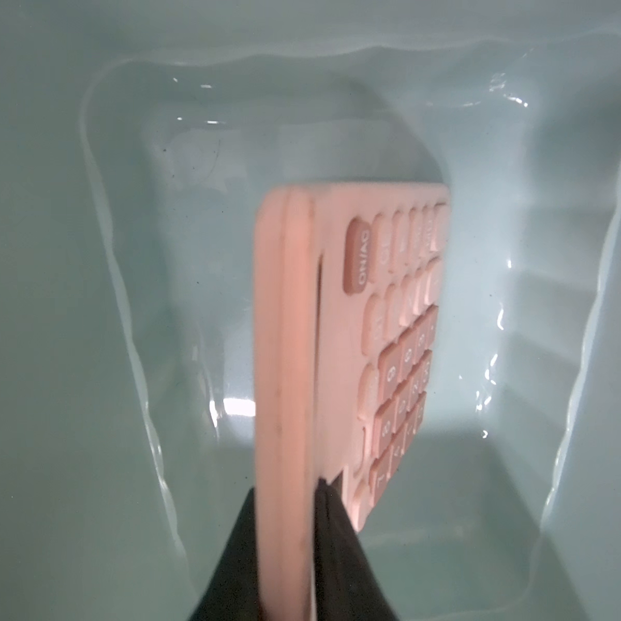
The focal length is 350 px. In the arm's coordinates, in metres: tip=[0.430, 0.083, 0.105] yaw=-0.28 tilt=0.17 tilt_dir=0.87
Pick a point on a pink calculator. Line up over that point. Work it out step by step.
Pink calculator: at (348, 242)
Going straight down, the gripper lands at: (285, 353)
Gap right in the image ≈ 0.010 m
Gap up in the image ≈ 0.066 m
Image right, in the arm's axes = (cos(yaw), sin(yaw)) = (cos(-0.28), sin(-0.28)) = (0.961, -0.276)
Image up, in the arm's axes = (-sin(yaw), cos(yaw)) = (0.276, 0.961)
Move = gap right × image right + gap up × image up = 0.010 × (0.961, -0.276) + 0.066 × (0.276, 0.961) = (0.028, 0.061) m
New position = tip + move = (0.430, 0.083) + (0.028, 0.061) = (0.458, 0.144) m
Distance to move = √(0.028² + 0.061²) = 0.067 m
Lined up before moving (within 0.02 m)? 0.067 ≥ 0.02, so no
